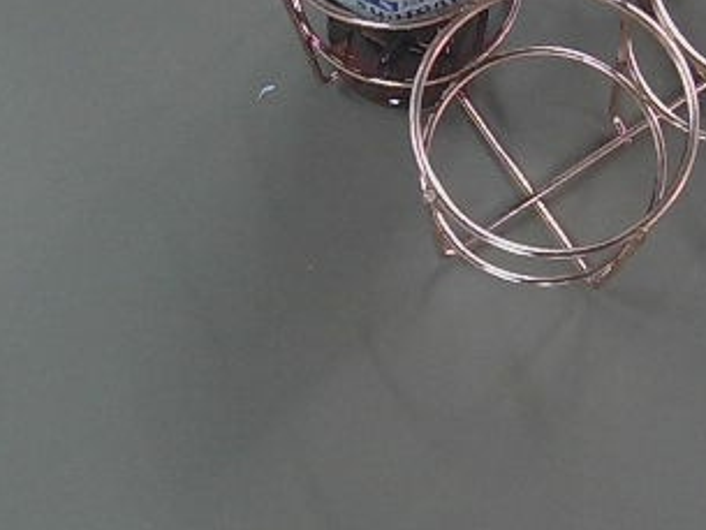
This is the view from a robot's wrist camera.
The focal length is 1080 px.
(1) Camera-to-spot at pixel <515, 380> range in cm? Round it.
Solution: 42
(2) How far from the camera would you say the spot at pixel <392, 227> is in cm? Round it.
Solution: 44
(3) Give me the range from the camera to the spot at pixel <283, 276>. Report lengths in cm. Round it.
Solution: 44
